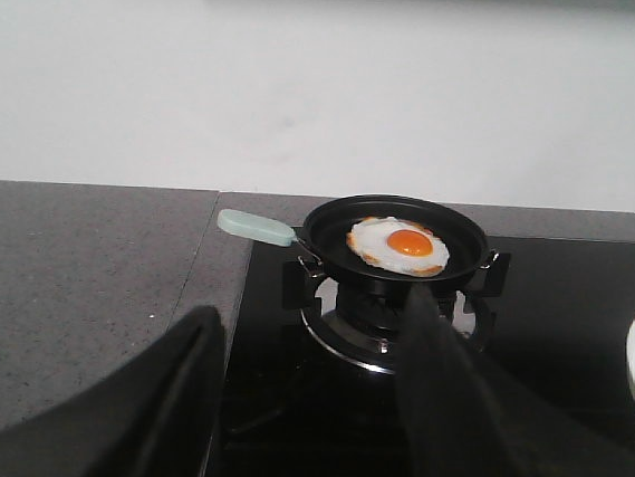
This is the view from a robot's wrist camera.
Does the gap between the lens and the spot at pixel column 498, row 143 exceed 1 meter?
nope

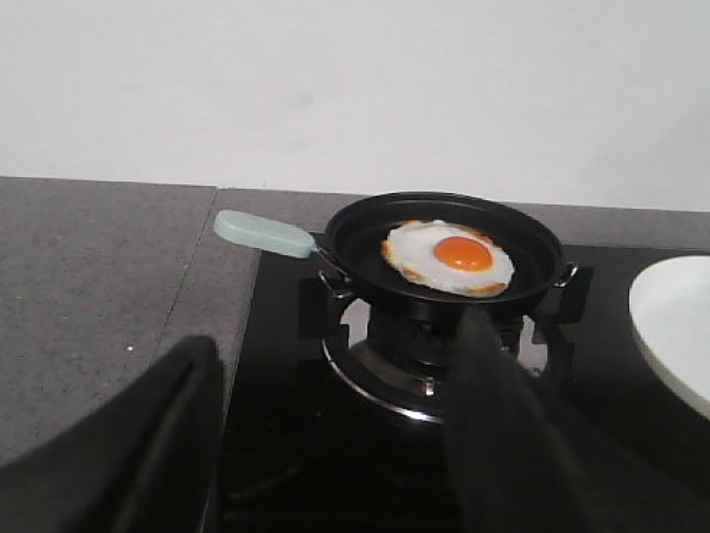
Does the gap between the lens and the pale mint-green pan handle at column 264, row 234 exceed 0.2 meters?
yep

